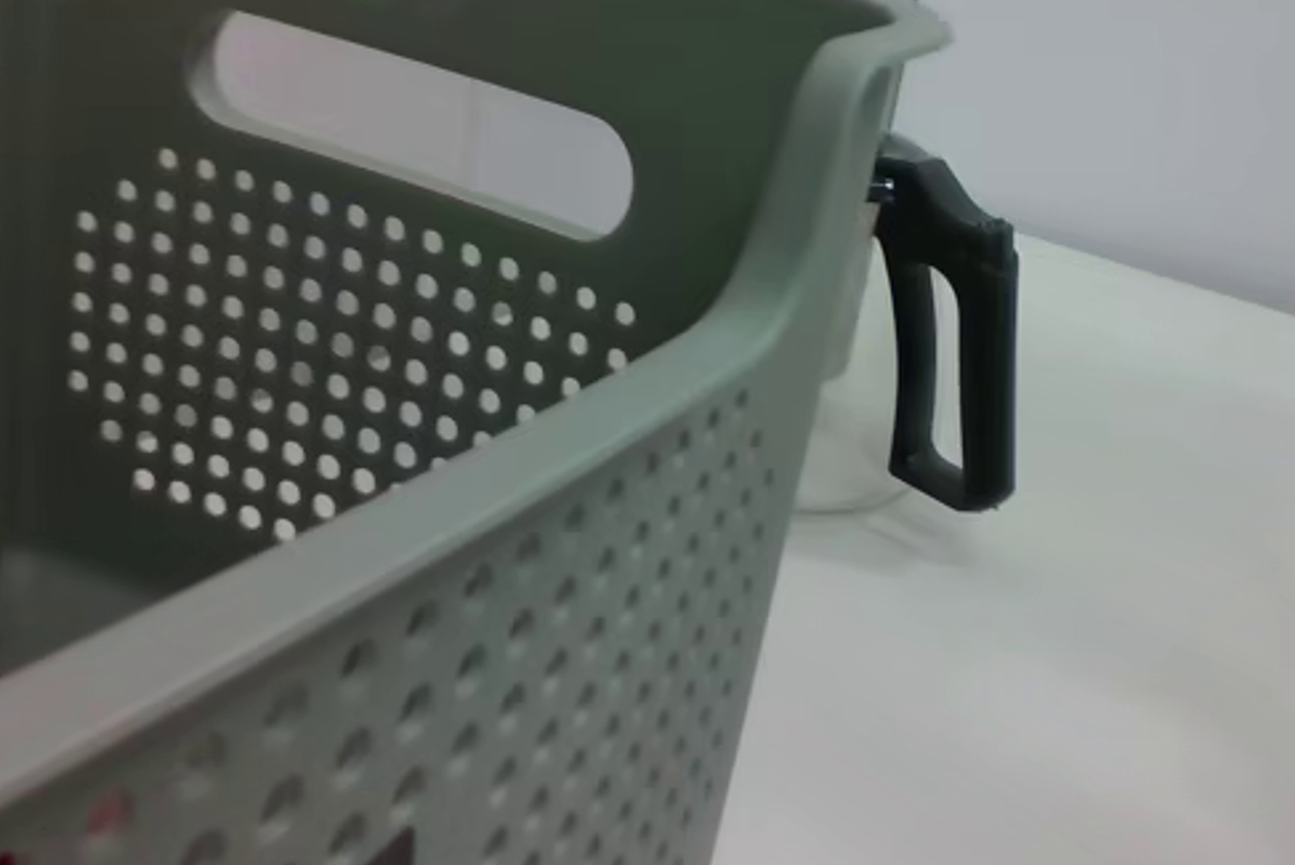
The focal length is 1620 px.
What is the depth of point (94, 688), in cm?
12.5
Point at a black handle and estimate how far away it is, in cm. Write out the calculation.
Pixel: (932, 227)
Opposite edges: (941, 160), (961, 508)
Size in the image = sqrt((961 - 941)^2 + (508 - 160)^2) = 349 px
Actual size ≈ 10.8 cm
Distance from the camera = focal length * actual size / size in the image = 1620 * 10.8 / 349 = 50.1 cm
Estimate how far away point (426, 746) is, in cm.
17.9
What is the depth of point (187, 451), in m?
0.394
